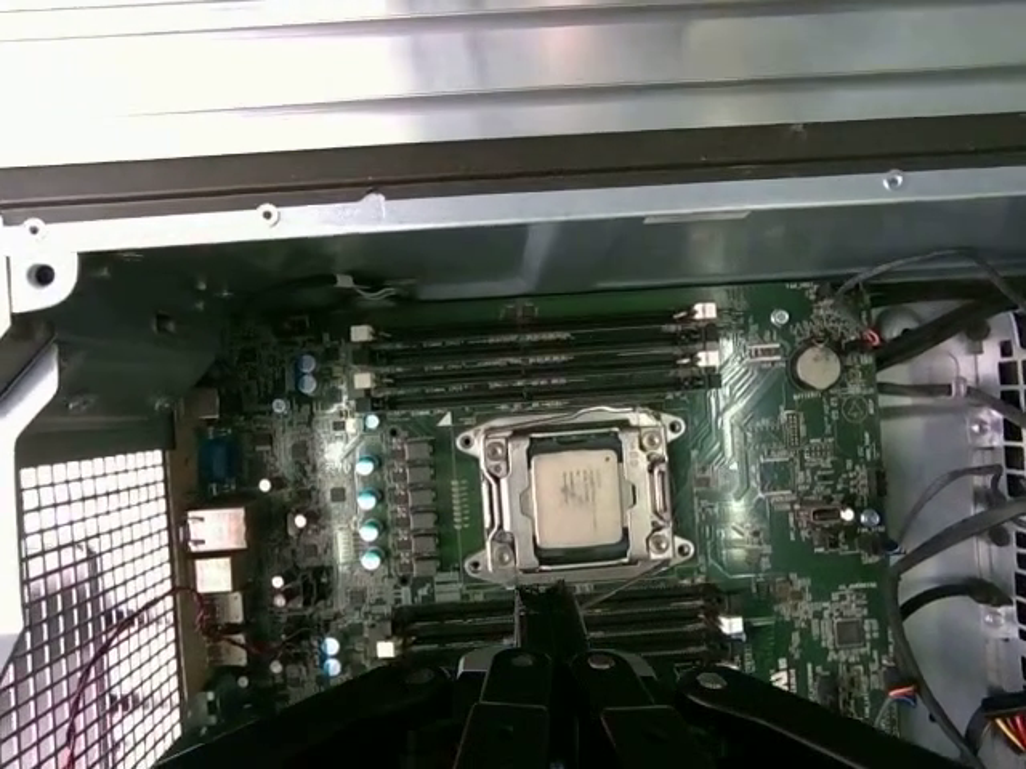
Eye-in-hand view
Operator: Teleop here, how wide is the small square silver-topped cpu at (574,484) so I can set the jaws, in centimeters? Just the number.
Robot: 4
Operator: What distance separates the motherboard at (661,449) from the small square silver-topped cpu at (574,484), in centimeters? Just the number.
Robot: 4
